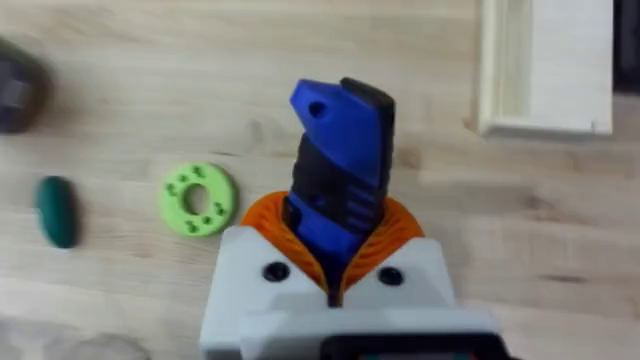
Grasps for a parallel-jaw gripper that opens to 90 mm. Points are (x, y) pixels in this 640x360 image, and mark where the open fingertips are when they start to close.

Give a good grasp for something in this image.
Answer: [[37, 215], [88, 208]]

